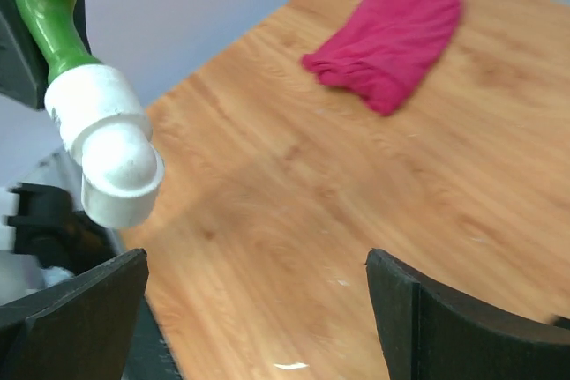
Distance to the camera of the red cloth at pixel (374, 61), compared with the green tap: farther.
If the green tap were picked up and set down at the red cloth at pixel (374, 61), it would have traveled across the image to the right.
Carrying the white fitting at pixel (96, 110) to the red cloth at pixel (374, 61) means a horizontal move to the right in the frame.
